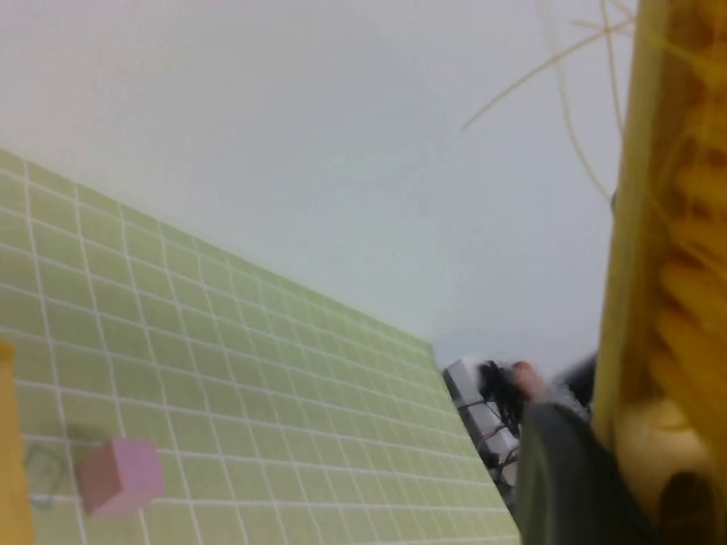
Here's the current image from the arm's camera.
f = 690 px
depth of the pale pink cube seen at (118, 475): 447 mm.
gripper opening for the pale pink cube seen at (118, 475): 56 mm.
